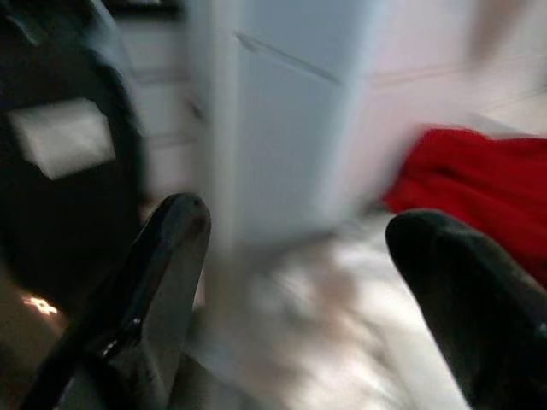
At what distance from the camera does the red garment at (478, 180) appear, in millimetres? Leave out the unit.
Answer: 221
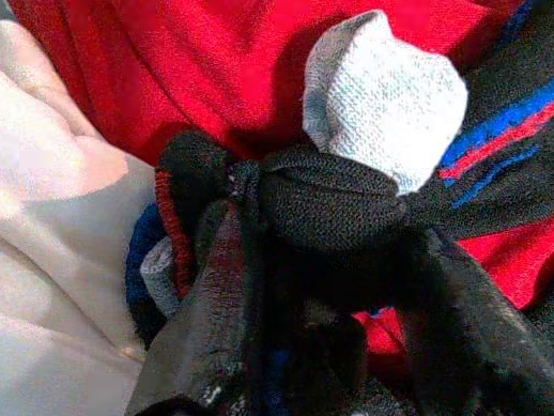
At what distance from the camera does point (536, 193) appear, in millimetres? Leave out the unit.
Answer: 98
